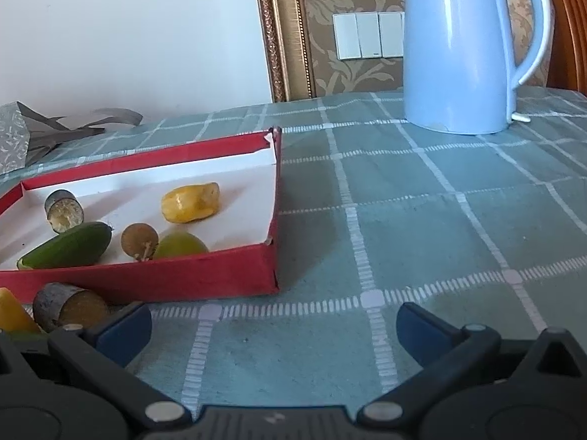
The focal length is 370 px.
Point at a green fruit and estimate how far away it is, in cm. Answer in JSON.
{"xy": [178, 243], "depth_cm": 21.2}
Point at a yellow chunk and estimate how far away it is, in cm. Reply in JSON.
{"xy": [189, 203], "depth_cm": 27.9}
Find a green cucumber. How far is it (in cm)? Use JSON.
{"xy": [81, 246], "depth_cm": 24.1}
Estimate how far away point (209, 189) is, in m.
0.29
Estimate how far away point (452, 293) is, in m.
0.19
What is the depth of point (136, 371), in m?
0.17
